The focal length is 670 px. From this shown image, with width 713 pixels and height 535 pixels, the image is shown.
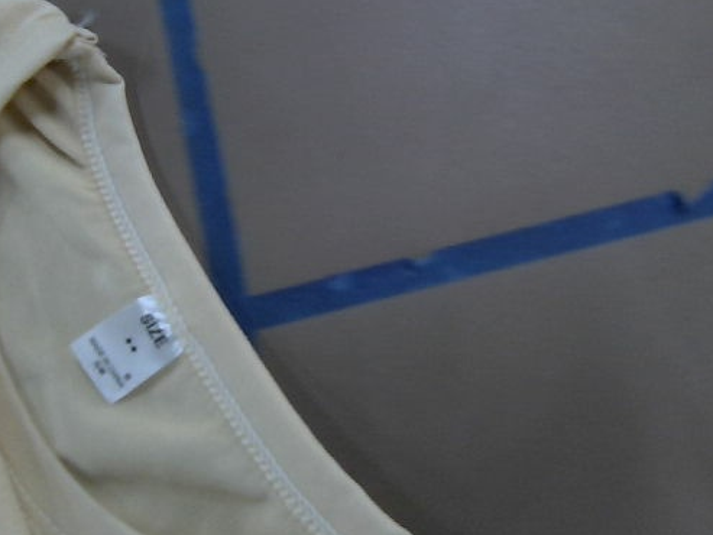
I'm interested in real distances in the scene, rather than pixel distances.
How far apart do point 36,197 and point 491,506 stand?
0.155m

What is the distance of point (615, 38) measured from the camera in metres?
0.196

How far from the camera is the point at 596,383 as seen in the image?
180 mm

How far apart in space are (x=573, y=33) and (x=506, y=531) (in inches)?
5.60

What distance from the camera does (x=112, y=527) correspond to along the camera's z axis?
18.0 cm

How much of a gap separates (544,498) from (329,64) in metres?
0.138

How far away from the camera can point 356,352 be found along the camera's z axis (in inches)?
7.39

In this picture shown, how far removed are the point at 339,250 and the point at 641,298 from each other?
0.084 metres

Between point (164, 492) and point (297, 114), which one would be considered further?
point (297, 114)

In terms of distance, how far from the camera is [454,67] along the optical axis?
199 mm

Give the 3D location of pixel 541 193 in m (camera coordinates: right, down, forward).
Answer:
(0.053, -0.021, 0.190)

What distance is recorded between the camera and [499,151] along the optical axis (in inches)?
7.62

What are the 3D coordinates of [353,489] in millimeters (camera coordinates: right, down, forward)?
(-1, 55, 170)

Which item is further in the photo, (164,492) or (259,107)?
(259,107)

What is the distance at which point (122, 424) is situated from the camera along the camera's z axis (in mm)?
184

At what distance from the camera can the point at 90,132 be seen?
0.655 feet

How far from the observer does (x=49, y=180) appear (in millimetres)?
198

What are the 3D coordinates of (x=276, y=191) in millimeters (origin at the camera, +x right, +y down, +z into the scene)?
(-24, -23, 198)

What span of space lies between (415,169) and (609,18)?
0.075m
